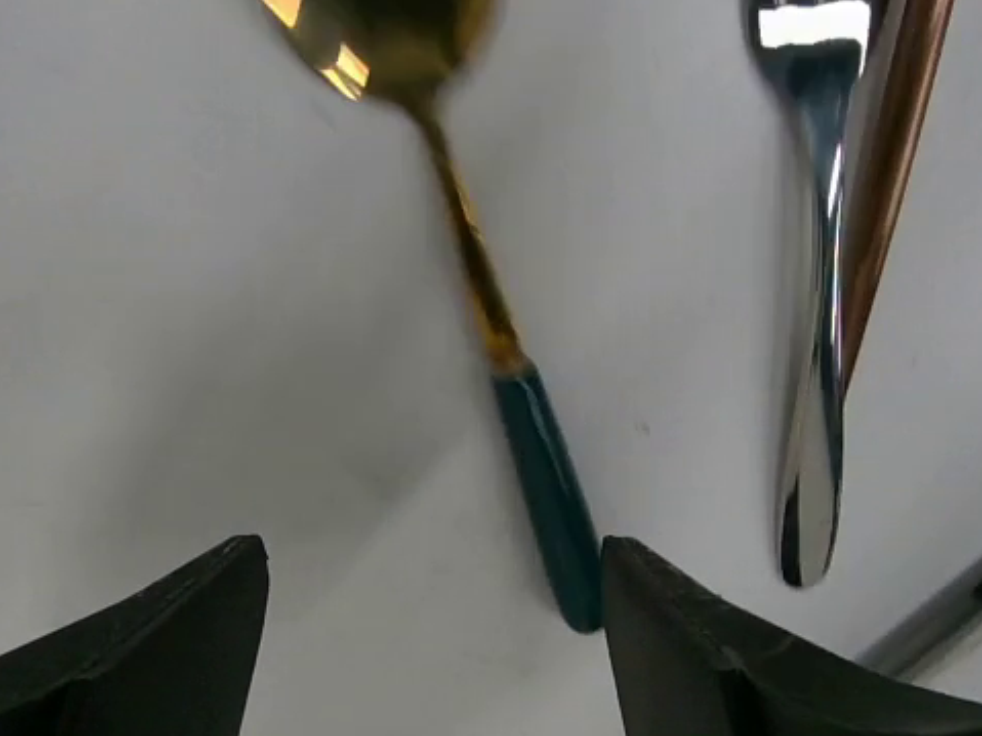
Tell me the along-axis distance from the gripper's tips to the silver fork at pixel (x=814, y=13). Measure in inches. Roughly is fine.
Close to 3 inches.
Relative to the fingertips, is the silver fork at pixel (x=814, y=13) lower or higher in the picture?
The silver fork at pixel (x=814, y=13) is higher in the picture.
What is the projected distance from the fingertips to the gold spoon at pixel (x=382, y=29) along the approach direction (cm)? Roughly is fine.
6 centimeters or so.
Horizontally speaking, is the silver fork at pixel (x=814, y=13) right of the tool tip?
Yes
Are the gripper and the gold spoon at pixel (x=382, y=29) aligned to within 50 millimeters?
No
